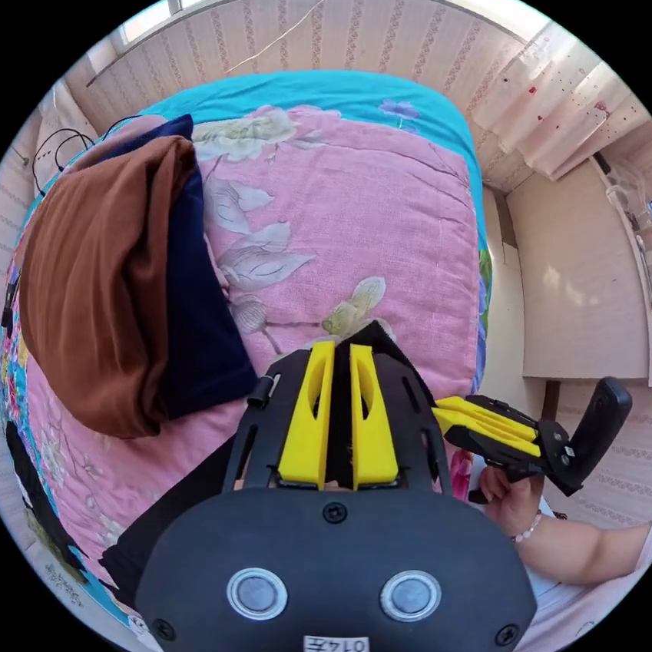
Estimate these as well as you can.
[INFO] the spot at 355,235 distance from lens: 206 millimetres
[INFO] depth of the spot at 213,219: 208 millimetres
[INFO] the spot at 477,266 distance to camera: 208 millimetres
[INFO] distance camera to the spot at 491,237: 877 millimetres
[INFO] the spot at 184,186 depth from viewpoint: 163 millimetres
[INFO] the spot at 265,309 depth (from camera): 193 millimetres
